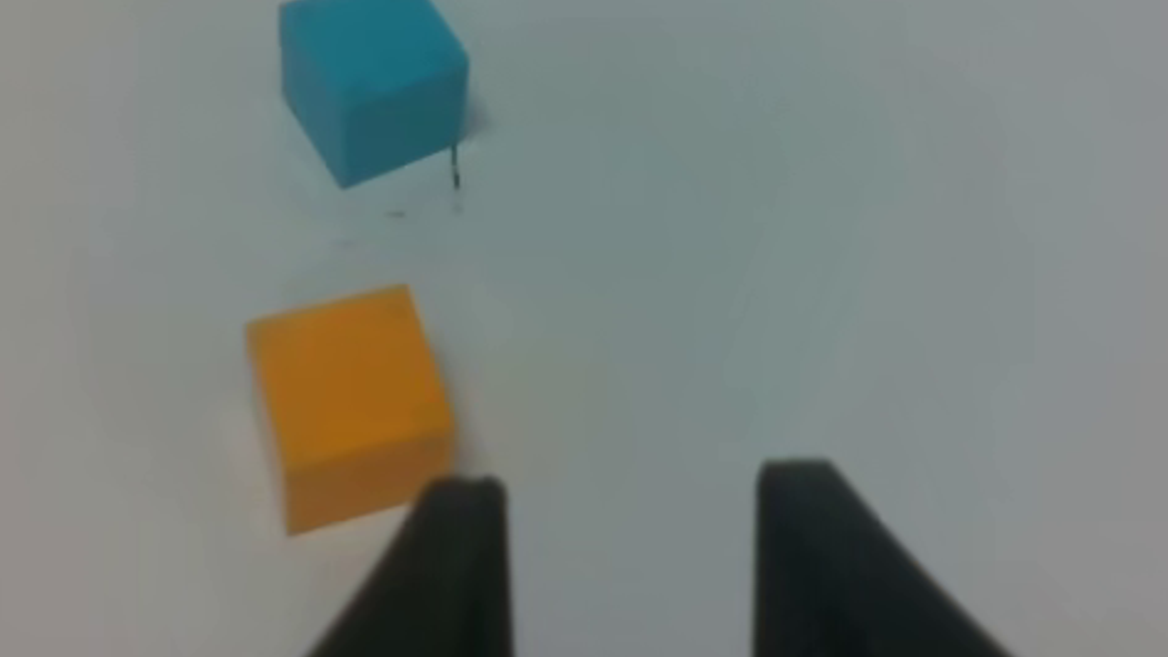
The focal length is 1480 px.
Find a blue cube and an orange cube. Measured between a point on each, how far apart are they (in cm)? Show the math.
Blue cube: at (371, 70), depth ≈ 41.1 cm
Orange cube: at (351, 398), depth ≈ 35.3 cm
Gap across the image ≈ 8.2 cm
Depth gap = 41.1 - 35.3 = 5.8 cm
Straight-line distance = √(gap across the image² + depth gap²) = √(8.2² + 5.8²) = 10.0 cm
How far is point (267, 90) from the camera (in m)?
0.456
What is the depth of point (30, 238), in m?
0.413
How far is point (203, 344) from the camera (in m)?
0.399
